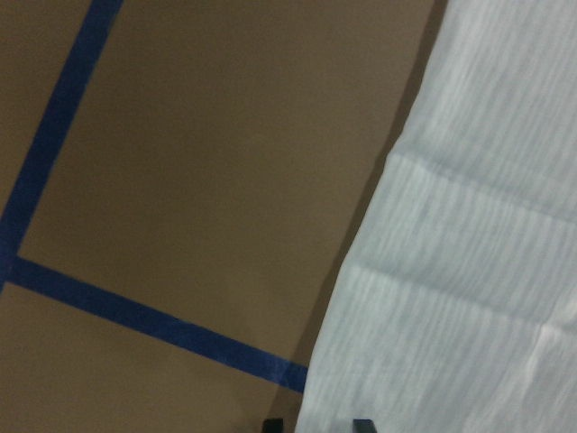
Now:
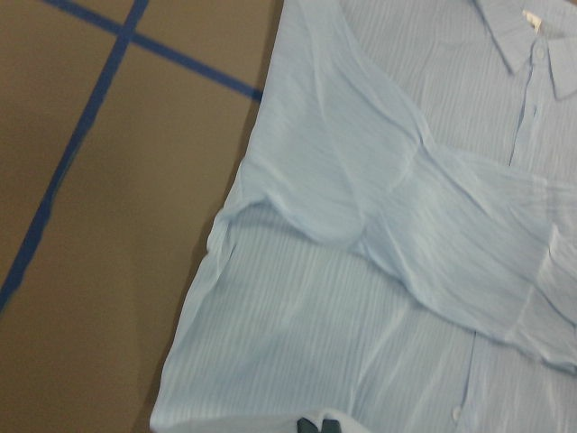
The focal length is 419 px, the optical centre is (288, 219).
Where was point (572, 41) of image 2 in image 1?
out of view
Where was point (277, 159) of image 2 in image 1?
out of view
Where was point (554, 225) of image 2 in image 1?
out of view
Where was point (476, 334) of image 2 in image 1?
out of view
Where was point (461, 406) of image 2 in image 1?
out of view
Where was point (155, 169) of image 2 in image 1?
out of view
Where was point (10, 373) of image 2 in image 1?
out of view
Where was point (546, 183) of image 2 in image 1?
out of view
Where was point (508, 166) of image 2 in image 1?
out of view
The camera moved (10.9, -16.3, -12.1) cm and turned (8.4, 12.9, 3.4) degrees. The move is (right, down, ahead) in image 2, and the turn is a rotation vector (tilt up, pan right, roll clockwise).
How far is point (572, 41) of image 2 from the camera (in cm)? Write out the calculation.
In image 1: out of view, so can't triangulate
Estimated depth ≈ 45.9 cm
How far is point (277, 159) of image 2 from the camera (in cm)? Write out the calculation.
In image 1: out of view, so can't triangulate
Estimated depth ≈ 33.8 cm
